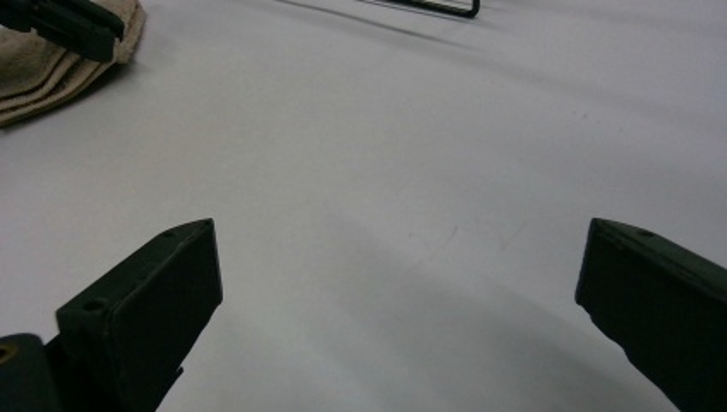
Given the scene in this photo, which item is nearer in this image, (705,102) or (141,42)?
(705,102)

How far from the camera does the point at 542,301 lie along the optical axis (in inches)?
4.85

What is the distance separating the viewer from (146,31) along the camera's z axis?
31.3 cm

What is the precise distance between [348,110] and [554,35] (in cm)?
11.8

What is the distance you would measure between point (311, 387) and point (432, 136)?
11.8cm

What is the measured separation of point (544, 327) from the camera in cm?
11.9

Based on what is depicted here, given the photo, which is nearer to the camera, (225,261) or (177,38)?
(225,261)

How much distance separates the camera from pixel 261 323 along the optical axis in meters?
0.140

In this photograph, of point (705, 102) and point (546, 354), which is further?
point (705, 102)

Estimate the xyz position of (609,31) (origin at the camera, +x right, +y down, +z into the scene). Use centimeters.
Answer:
(12.8, -9.0, 19.1)

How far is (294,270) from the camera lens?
0.150 m

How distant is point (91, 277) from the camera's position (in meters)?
0.170

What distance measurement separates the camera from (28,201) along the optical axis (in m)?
0.213

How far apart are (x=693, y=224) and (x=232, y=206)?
0.183 metres

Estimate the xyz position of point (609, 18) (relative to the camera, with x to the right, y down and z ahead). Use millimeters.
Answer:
(132, -100, 197)

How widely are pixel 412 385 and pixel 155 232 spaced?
13.7 centimetres

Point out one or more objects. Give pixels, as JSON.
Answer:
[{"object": "wire rack", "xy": [424, 9]}]

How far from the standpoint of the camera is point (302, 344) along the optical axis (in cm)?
13.2
